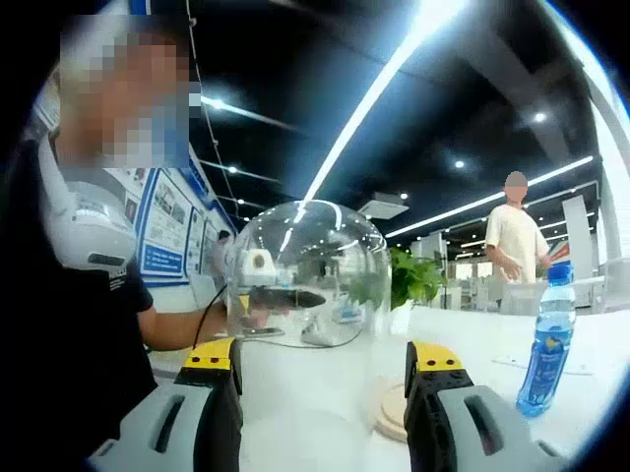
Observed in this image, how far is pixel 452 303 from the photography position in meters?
3.584

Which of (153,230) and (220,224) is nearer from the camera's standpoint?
(153,230)

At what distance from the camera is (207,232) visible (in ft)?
12.010

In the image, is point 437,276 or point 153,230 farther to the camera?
point 153,230

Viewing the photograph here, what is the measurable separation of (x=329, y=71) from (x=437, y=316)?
2.433 metres

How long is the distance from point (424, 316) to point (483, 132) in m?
2.724

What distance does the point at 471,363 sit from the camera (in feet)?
1.092

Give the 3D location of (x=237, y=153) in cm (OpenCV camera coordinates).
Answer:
(-147.8, -151.2, 313.9)

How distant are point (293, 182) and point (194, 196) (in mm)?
1893

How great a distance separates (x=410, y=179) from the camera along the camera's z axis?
3.408 metres

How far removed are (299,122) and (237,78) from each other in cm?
106.2

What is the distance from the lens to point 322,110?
2256mm

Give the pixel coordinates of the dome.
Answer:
(306,275)

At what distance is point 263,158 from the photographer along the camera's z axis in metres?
3.272

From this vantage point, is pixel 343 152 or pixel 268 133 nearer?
pixel 268 133

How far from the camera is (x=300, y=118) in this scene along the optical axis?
2412 mm

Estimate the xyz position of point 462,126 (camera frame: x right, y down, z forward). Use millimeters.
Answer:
(1862, -1557, 2028)

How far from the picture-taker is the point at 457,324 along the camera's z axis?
0.757 m
